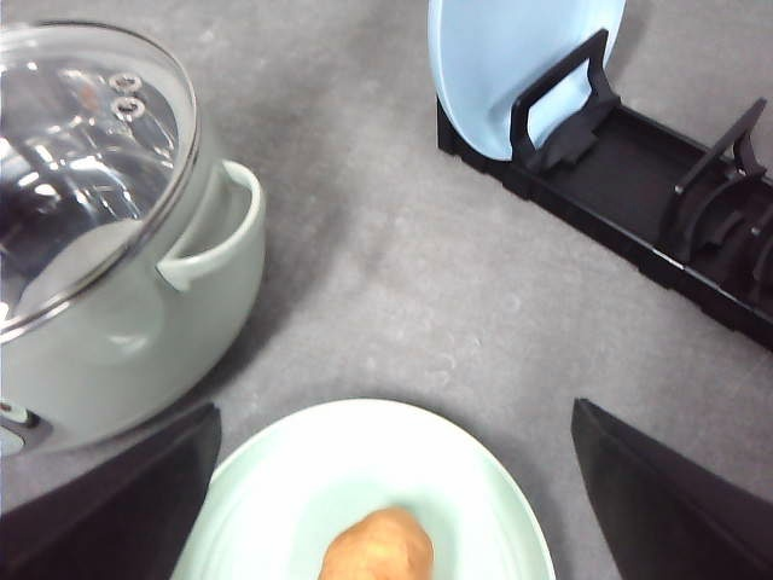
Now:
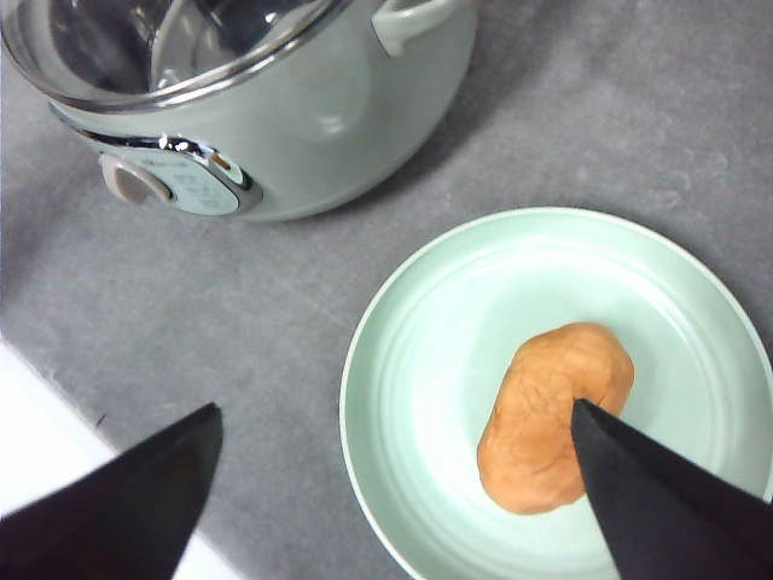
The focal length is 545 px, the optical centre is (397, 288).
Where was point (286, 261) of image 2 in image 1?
hidden
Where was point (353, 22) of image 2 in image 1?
[139, 271]
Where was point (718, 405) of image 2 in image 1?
[508, 562]
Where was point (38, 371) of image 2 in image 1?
out of view
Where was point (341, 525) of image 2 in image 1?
out of view
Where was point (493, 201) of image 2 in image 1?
[297, 396]
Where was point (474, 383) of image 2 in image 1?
out of view
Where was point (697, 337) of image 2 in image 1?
[481, 500]
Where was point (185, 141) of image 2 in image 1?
out of view
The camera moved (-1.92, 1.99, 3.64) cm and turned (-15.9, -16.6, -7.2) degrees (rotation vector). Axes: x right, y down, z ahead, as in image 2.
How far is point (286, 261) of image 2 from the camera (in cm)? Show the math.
In image 1: hidden, so can't triangulate
Depth: about 35.6 cm
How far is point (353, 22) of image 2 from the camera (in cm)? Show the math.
In image 1: (139, 271)
Lens distortion: small
Corrected for the turn = (139, 271) rotated by (15.9, 16.6, 7.2) degrees = (319, 100)
Shift in y = 100 - 22 = 78 px
Pixels from centre = 100 - 288 = -188 px
Depth = (focal length * move down - pixels from centre * move ahead) / shift = (545 * 1.99 - (-188) * 3.64) / 78 = (1084.55 - (-684.32)) / 78 = 1768.87 / 78 = 22.7 cm
